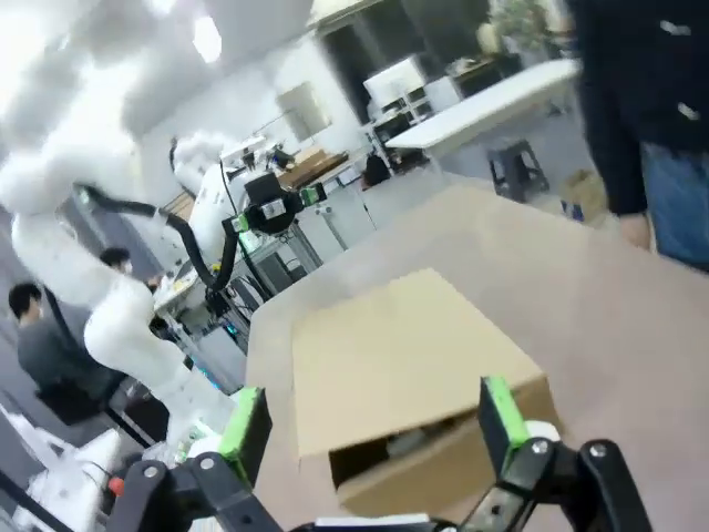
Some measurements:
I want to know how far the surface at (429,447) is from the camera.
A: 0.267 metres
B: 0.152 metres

A

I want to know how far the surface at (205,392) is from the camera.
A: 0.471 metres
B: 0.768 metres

B

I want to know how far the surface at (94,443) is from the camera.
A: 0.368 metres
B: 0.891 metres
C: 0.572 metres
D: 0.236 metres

B

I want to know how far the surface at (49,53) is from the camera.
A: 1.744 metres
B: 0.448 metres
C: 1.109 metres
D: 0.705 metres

A

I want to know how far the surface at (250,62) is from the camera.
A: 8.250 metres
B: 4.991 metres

B

